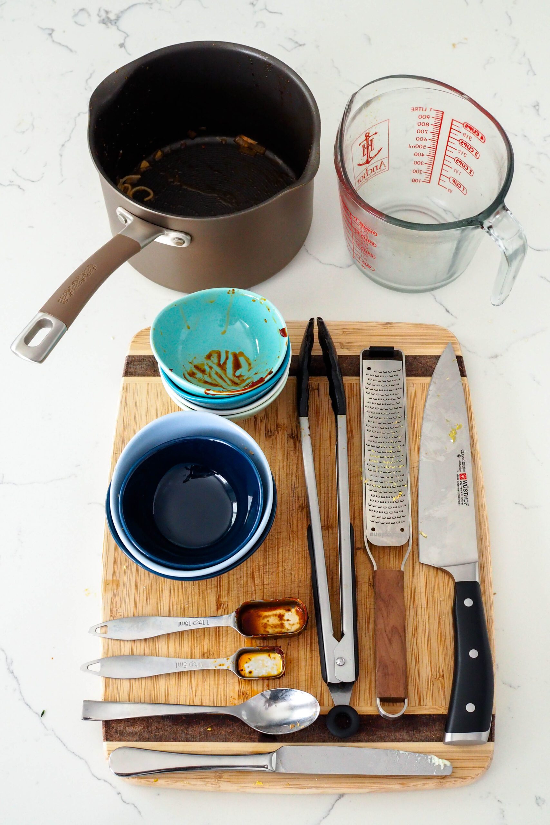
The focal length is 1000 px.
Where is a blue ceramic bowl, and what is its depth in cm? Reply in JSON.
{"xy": [169, 572], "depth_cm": 72.8}
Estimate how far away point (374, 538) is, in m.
0.800
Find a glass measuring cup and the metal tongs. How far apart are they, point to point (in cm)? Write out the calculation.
Glass measuring cup: at (425, 186), depth ≈ 93.1 cm
Metal tongs: at (329, 644), depth ≈ 76.0 cm
Gap across the image ≈ 40.1 cm
Depth gap = 93.1 − 76.0 = 17.1 cm
Straight-line distance = √(gap across the image² + depth gap²) = √(40.1² + 17.1²) = 43.6 cm
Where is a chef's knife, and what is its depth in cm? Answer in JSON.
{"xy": [454, 548], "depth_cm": 79.8}
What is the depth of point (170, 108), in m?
0.914
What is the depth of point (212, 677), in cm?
78.0
